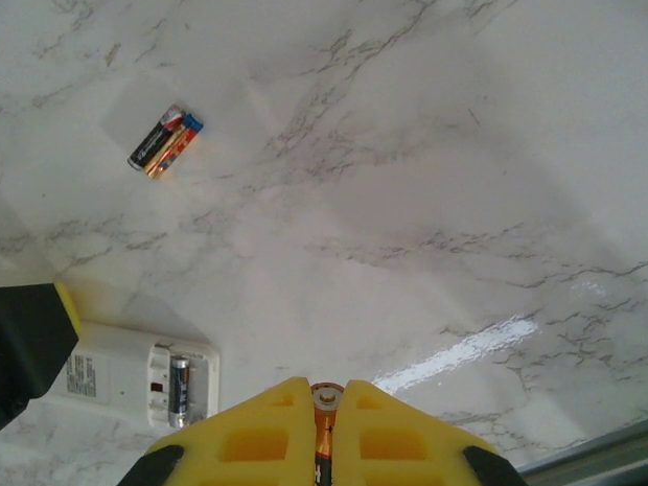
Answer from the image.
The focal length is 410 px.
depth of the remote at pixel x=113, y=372 approximately 24.0 cm
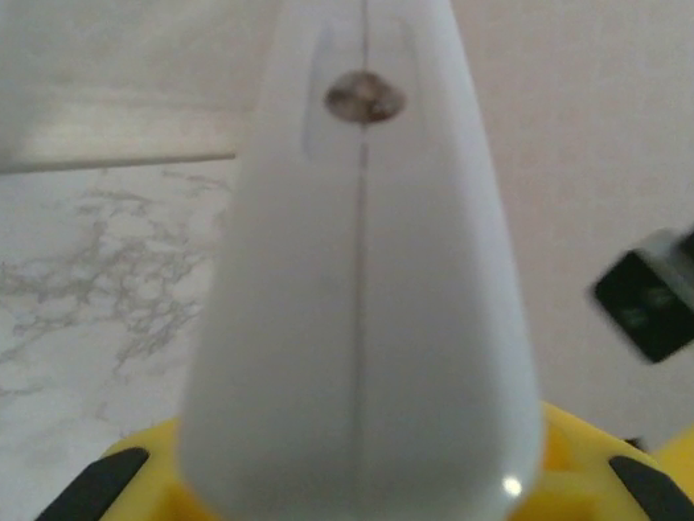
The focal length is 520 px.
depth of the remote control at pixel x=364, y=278 approximately 5.5 cm
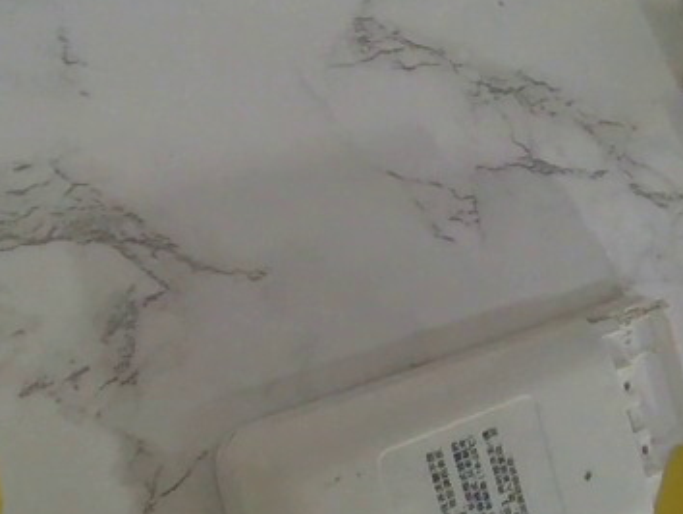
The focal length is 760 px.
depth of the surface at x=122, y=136 approximately 14.9 cm
